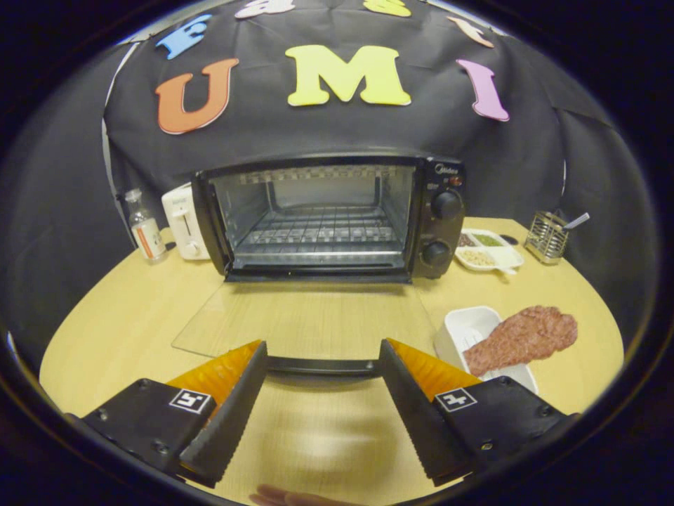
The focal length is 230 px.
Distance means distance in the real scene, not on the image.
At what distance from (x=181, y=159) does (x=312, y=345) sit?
2.360ft

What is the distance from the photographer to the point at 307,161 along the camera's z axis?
0.771ft

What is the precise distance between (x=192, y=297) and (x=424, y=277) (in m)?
0.370

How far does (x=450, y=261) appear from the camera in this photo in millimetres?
284

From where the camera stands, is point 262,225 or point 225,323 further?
point 262,225

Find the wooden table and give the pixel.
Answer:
(108, 330)

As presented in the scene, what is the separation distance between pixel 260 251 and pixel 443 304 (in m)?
0.281

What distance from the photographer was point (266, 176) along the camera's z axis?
254 millimetres

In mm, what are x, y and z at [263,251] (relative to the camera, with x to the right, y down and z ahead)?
(-111, -3, 331)

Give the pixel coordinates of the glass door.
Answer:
(298, 319)

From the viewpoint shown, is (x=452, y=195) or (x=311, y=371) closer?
(x=311, y=371)

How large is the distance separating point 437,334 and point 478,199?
2.129 feet

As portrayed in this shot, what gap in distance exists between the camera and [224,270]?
0.302m

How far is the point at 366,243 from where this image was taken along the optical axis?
33.9 cm

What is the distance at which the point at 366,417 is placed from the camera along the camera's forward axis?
0.151 metres

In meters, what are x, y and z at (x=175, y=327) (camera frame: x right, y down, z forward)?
(-0.226, 0.121, 0.241)

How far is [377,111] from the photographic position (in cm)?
51.2

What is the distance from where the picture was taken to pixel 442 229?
25.9cm

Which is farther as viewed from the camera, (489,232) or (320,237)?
(489,232)

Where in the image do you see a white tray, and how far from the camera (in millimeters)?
(474, 338), 194 millimeters
